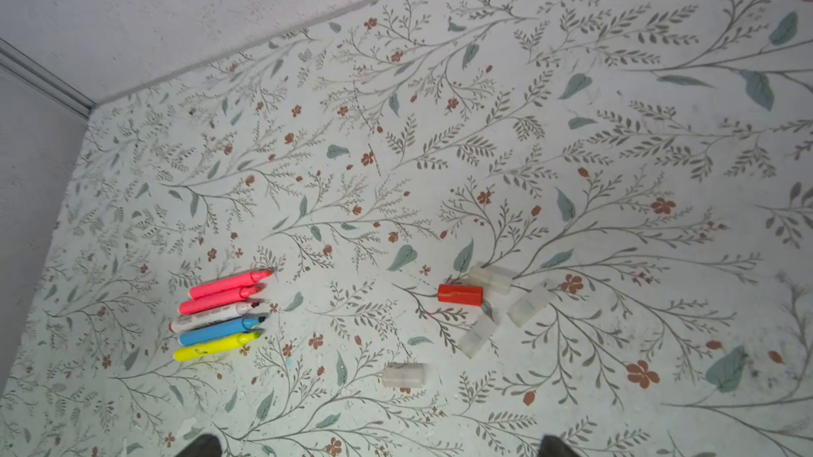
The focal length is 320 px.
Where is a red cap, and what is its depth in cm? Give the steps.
Location: (460, 295)
Opposite edges: (437, 291), (483, 297)
Span in pixels = √((483 - 437)² + (297 - 291)²) = 46 px
Real span ≈ 3.9 cm
Depth = focal length × real span / span in pixels = 320 × 3.9 / 46 = 27.1 cm
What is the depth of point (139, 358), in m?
0.424
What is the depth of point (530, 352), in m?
0.267
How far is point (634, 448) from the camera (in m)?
0.229
